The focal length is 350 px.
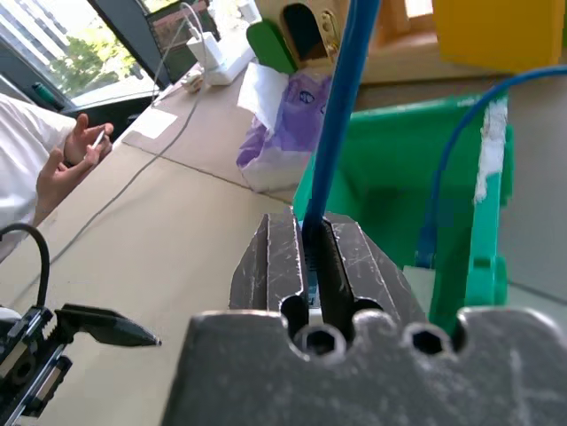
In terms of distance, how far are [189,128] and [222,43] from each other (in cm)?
16.0

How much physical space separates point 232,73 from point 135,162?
243 millimetres

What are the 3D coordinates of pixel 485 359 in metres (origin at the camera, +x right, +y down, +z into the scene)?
(0.028, 0.019, 0.047)

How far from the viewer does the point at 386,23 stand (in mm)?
382

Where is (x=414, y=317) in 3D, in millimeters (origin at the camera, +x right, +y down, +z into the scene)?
(24, 18, 62)

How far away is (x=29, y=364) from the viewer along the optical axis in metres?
0.208

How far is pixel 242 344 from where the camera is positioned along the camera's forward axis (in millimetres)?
49

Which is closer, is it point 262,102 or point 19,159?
point 262,102

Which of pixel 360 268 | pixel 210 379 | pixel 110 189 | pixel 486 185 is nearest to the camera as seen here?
pixel 210 379

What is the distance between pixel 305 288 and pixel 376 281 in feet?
0.047

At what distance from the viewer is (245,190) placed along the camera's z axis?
0.419 metres

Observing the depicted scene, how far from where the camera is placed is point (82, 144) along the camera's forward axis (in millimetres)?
763

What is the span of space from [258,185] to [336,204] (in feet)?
0.448

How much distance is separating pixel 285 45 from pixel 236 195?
193mm

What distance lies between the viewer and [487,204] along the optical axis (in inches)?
6.59

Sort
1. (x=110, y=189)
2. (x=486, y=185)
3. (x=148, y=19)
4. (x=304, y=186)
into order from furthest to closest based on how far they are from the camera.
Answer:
(x=148, y=19)
(x=110, y=189)
(x=304, y=186)
(x=486, y=185)

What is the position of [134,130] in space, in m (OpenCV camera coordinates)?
(-0.313, -0.185, 0.770)

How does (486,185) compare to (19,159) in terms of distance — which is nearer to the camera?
(486,185)

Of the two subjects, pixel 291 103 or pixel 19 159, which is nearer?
pixel 291 103

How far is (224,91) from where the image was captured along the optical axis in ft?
2.127

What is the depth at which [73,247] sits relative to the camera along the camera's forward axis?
0.551m

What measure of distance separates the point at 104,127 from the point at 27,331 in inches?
25.70

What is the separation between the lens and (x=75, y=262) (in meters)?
0.519
